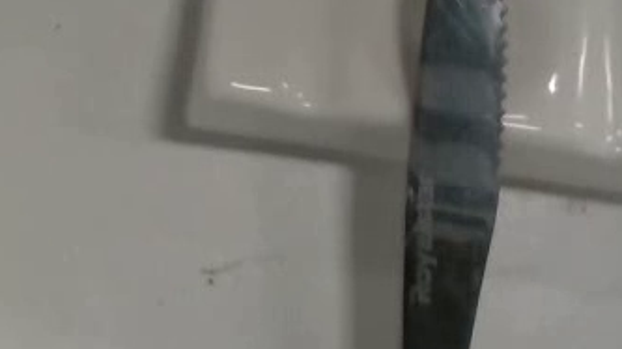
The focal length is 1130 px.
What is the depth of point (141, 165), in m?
0.225
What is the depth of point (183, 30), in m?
0.229
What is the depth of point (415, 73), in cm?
21.5
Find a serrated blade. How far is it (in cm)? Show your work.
Position in the image: (462, 56)
Edges: (406, 234), (490, 238)
Apparent span = sqrt((490 - 406)^2 + (238 - 234)^2) = 84 px
Physical span: about 1.5 cm
Depth = focal length * physical span / apparent span = 1130 * 1.5 / 84 = 20.2 cm
